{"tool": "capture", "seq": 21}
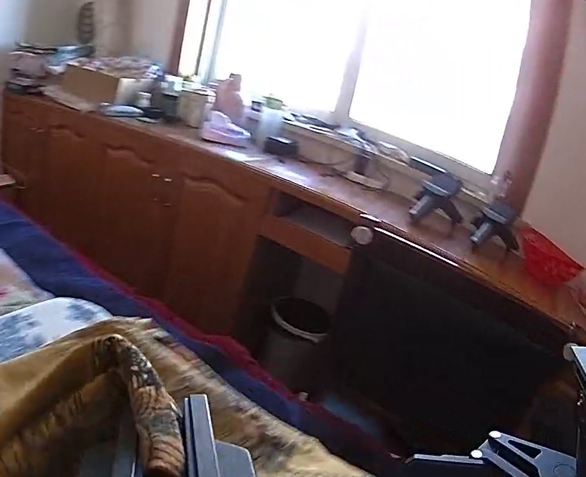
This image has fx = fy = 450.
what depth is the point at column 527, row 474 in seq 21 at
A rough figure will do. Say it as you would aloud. Twenty-three centimetres.
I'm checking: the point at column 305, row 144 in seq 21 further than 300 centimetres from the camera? No.
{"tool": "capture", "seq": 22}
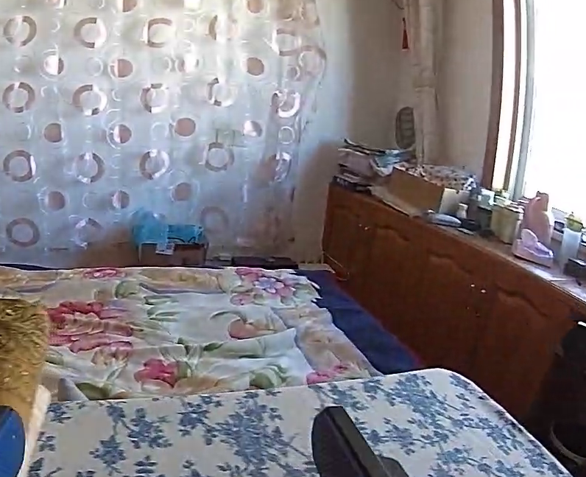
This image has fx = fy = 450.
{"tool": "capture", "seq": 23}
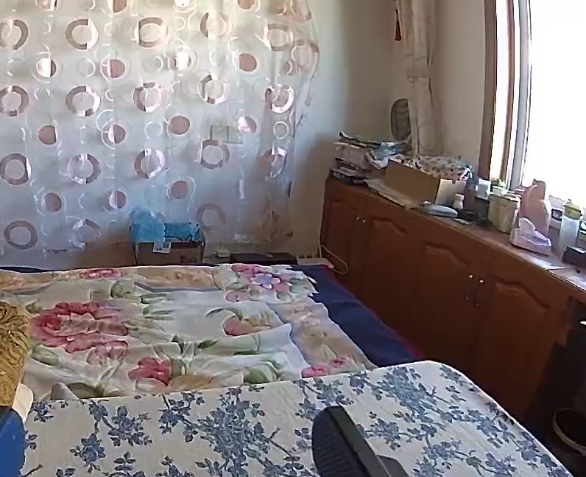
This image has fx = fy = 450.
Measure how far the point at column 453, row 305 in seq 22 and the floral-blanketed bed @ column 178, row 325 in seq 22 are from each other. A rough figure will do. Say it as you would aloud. One hundred eight centimetres.
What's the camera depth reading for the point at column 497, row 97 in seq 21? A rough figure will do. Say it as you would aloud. One hundred thirty-nine centimetres.
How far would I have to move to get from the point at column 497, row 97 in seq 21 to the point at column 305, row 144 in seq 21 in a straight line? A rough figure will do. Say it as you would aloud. Seventy-one centimetres.
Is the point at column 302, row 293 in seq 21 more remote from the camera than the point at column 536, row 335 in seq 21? Yes.
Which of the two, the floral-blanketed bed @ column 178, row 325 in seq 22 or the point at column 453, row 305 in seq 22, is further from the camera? The point at column 453, row 305 in seq 22.
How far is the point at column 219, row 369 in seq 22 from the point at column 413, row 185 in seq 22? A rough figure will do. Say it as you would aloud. One hundred thirty-six centimetres.
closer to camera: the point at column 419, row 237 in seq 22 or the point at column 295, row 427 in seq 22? The point at column 295, row 427 in seq 22.
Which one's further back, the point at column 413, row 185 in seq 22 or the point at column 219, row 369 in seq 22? The point at column 413, row 185 in seq 22.
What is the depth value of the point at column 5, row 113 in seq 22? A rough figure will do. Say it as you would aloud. One hundred fifty-nine centimetres.
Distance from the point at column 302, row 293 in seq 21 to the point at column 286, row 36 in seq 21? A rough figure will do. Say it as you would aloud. Ninety-nine centimetres.
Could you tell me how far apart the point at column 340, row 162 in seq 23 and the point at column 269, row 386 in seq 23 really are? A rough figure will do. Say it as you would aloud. One hundred ninety-seven centimetres.
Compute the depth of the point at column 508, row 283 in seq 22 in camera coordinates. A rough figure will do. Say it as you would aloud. One hundred forty-five centimetres.
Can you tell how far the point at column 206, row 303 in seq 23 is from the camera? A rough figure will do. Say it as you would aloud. One hundred twenty-two centimetres.
